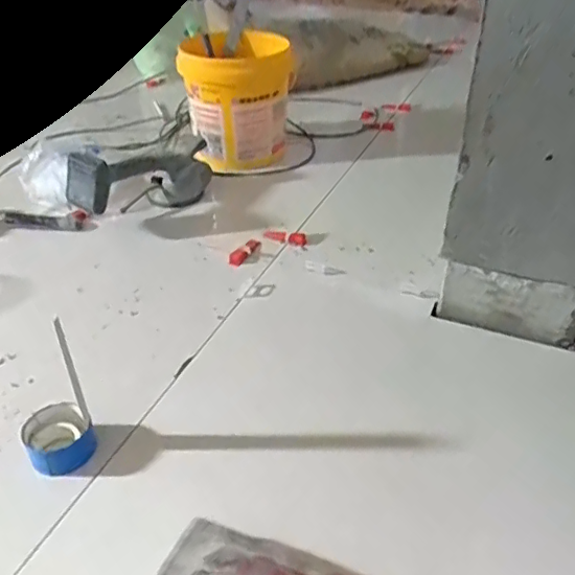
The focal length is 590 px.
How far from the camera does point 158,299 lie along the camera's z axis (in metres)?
0.936

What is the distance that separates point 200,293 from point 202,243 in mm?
143

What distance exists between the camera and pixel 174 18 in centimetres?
183.0

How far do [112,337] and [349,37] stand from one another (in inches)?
55.48

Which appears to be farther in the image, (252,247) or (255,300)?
(252,247)

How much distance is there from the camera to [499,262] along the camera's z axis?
2.718ft

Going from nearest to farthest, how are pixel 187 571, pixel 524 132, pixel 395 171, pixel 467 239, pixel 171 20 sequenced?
1. pixel 187 571
2. pixel 524 132
3. pixel 467 239
4. pixel 395 171
5. pixel 171 20

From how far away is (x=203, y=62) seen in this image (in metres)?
1.204

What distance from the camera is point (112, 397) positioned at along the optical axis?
30.96 inches

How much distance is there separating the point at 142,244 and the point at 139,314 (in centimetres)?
19.1

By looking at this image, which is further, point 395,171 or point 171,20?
point 171,20

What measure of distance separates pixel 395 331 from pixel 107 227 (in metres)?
0.594

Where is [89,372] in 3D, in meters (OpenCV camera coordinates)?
(-0.274, 0.118, 0.811)

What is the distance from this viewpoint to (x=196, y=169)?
1.202 meters

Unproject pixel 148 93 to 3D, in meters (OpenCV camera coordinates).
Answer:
(-0.436, -0.610, 1.845)

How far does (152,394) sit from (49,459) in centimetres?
16.3

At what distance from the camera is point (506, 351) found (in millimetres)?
818

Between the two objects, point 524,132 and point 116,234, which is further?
point 116,234

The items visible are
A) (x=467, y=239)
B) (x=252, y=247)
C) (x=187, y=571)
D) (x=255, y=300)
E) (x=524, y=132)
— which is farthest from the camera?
(x=252, y=247)

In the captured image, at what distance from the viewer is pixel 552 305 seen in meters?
0.815

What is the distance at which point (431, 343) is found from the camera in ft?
2.650

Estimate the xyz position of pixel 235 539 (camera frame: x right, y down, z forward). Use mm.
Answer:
(-50, 244, 566)

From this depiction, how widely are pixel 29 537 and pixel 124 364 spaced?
27.0cm
